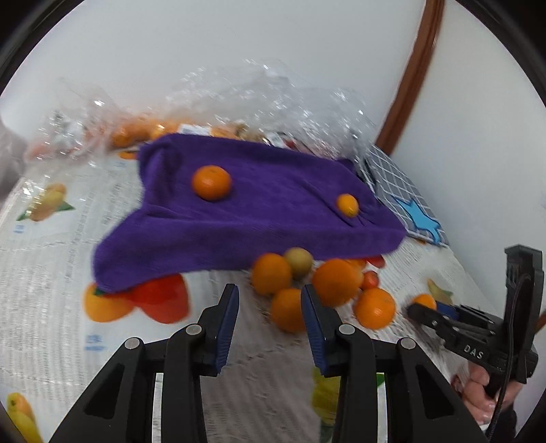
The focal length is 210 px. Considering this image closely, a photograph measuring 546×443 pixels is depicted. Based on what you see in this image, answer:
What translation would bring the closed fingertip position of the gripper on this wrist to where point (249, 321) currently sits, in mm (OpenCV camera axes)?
(-14, 27, 12)

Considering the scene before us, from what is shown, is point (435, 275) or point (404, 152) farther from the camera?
point (404, 152)

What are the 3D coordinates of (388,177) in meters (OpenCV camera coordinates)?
(0.297, -0.148, 0.450)

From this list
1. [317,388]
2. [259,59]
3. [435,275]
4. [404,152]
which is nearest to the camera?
[317,388]

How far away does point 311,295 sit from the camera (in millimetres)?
103

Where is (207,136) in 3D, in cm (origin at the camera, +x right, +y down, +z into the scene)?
(-9.4, -15.3, 28.5)

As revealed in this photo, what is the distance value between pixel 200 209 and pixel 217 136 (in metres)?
0.185

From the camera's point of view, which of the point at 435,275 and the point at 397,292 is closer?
the point at 397,292

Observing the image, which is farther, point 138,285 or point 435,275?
point 435,275

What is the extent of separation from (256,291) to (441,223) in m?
0.668

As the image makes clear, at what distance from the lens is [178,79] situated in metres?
0.305

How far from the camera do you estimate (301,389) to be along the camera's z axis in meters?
0.112

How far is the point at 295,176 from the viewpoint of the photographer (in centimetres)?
33.1

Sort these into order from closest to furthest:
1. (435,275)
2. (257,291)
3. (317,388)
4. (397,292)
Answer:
(317,388) → (257,291) → (397,292) → (435,275)

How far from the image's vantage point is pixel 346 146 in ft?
1.358

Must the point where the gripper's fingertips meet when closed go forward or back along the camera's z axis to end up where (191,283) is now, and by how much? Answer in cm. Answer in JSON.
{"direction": "forward", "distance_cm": 1.9}

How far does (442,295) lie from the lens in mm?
240

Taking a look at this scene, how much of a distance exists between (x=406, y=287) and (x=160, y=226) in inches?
11.13

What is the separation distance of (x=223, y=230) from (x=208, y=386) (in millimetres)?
109

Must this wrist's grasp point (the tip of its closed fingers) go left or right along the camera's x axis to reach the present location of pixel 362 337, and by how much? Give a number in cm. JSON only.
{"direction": "right", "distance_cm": 3.7}

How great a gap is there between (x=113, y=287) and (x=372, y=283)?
227 mm

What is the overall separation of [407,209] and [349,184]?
0.533 feet

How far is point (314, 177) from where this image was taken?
0.369m

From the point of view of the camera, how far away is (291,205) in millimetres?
268

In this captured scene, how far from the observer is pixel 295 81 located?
415mm

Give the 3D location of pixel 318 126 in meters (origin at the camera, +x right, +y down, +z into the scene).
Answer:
(0.109, -0.244, 0.412)

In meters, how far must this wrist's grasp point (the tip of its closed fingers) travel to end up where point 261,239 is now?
0.050
